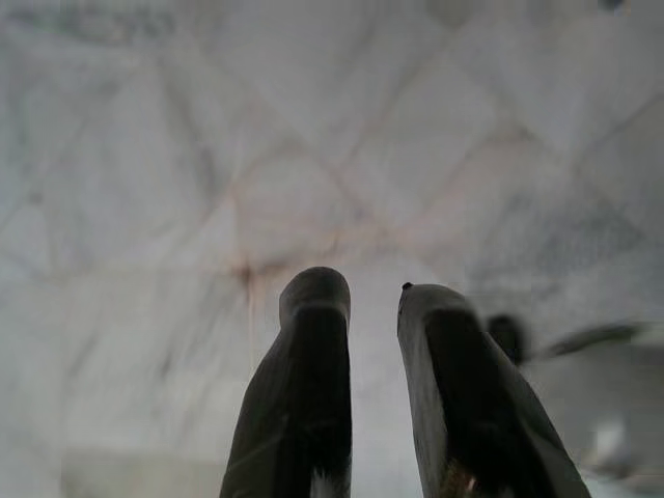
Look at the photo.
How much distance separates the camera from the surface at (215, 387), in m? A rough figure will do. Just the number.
0.73
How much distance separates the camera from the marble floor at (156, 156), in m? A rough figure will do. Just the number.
0.81
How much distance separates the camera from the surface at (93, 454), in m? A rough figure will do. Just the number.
0.80
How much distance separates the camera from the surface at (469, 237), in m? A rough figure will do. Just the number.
0.65
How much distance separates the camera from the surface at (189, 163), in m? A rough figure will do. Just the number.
0.79
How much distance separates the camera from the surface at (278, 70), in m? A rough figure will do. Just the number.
0.78
